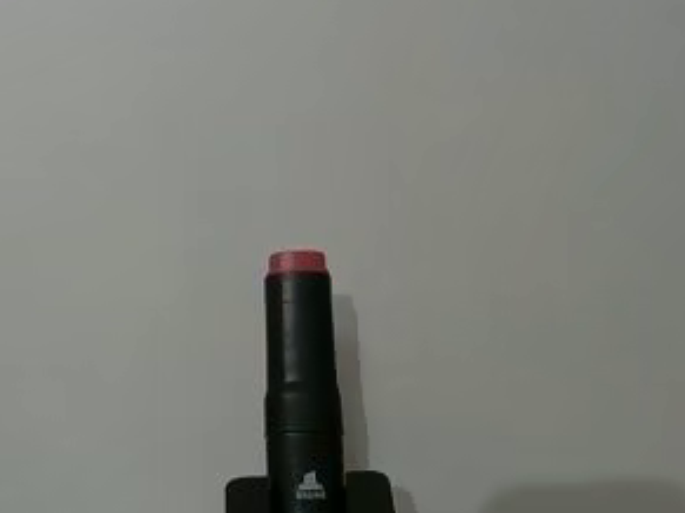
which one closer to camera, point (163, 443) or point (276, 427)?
Point (276, 427).
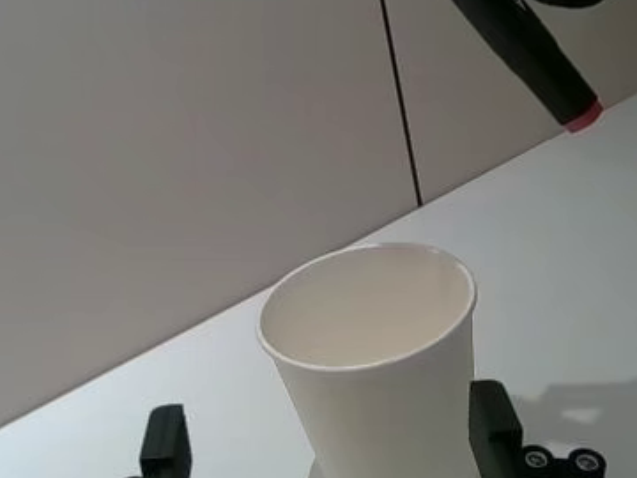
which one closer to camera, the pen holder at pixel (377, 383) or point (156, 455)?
Point (156, 455).
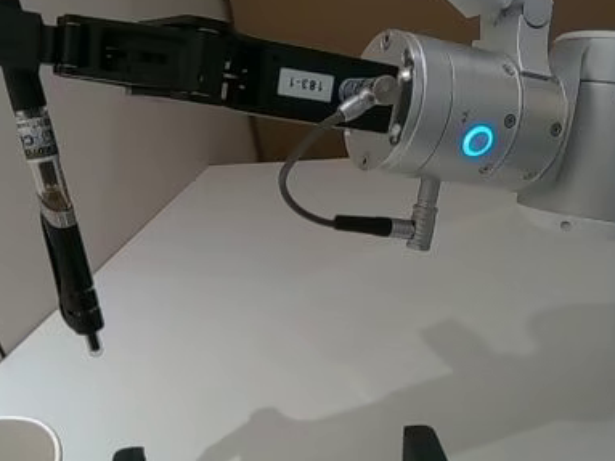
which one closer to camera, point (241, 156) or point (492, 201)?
Point (492, 201).
